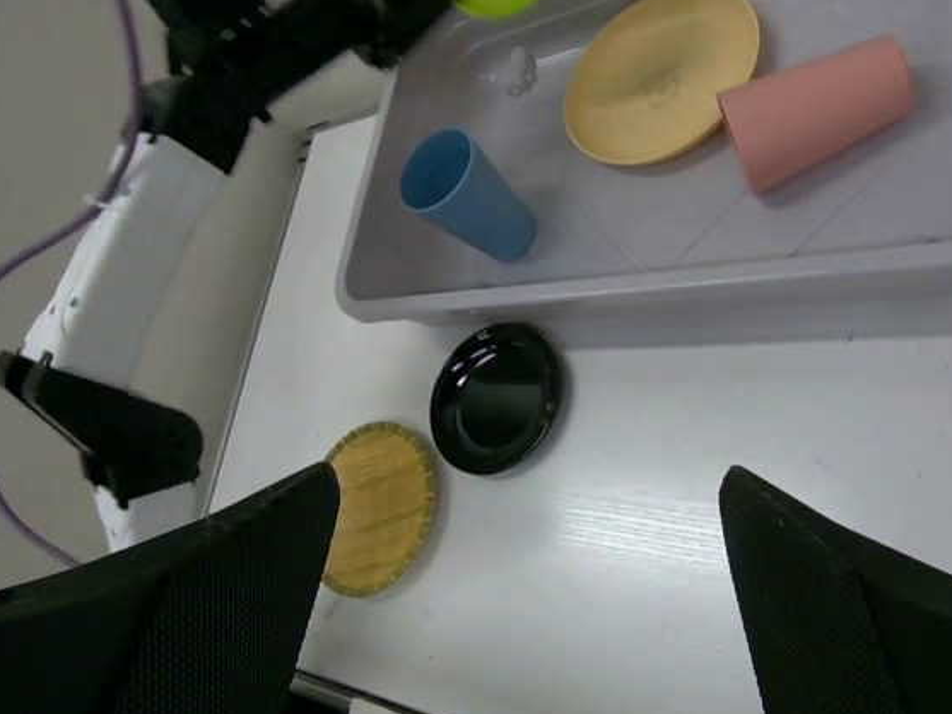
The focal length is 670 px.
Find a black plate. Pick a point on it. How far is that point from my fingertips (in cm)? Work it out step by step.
Where the fingertips would meet: at (527, 477), depth: about 14.9 cm
Black plate: at (498, 386), depth: about 65.1 cm
Forward = object depth - fingertip depth = 65.1 - 14.9 = 50.2 cm
Right of the fingertips: about -4.8 cm
Down from the fingertips: about -2.3 cm
Distance = sqrt(forward^2 + right^2 + down^2) = sqrt(50.2^2 + (-4.8)^2 + (-2.3)^2) = 50.5 cm
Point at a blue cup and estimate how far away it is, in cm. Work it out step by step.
Pixel: (494, 217)
Opposite edges: (416, 149), (522, 255)
Size in the image = sqrt((522 - 416)^2 + (255 - 149)^2) = 150 px
Real size: about 14.3 cm
Depth = focal length * real size / size in the image = 670 * 14.3 / 150 = 63.9 cm
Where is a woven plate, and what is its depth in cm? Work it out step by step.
Pixel: (380, 463)
Opposite edges: (377, 592), (382, 423)
Size in the image = sqrt((382 - 377)^2 + (592 - 423)^2) = 169 px
Real size: about 17.1 cm
Depth = focal length * real size / size in the image = 670 * 17.1 / 169 = 67.8 cm
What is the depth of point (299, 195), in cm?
95.5
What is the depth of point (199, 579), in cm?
9.1
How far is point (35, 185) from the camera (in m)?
0.748
